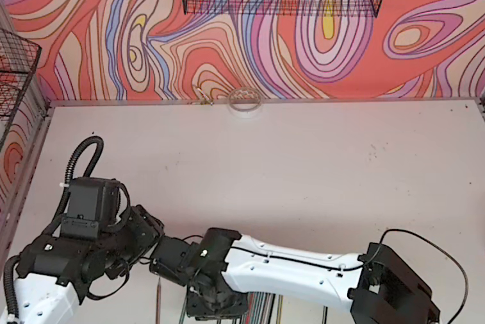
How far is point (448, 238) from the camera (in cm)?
97.6
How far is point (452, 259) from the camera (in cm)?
55.3
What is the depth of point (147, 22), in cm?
108.5
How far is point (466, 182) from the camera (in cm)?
106.4
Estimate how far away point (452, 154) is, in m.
1.13
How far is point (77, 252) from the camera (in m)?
0.54
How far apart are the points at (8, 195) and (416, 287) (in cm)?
93.3
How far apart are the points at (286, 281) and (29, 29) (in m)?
0.88
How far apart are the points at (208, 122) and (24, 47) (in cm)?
49.2
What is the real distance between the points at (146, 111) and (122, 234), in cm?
60.3
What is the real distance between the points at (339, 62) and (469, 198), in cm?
44.1
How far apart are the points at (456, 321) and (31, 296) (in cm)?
47.9
